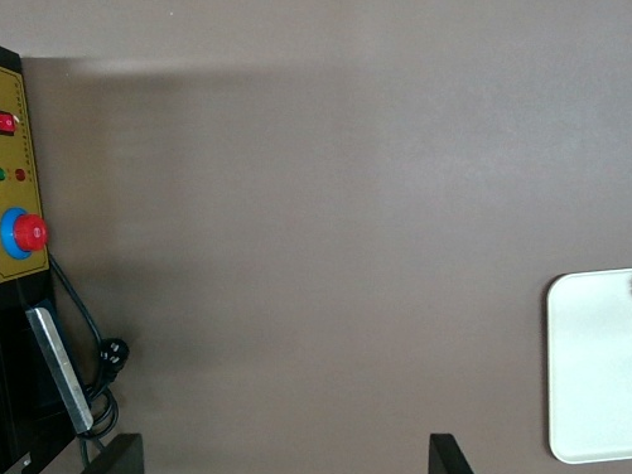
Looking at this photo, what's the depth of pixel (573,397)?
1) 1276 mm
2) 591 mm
2)
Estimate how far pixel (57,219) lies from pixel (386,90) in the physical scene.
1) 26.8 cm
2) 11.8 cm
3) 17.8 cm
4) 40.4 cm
4)
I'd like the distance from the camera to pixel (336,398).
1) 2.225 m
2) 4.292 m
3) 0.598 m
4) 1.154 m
3)
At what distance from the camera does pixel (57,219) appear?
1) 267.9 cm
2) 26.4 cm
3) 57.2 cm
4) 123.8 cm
3)
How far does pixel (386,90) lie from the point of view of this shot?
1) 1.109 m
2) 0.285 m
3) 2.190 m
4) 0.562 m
4)
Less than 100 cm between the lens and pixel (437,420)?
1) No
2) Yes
2)
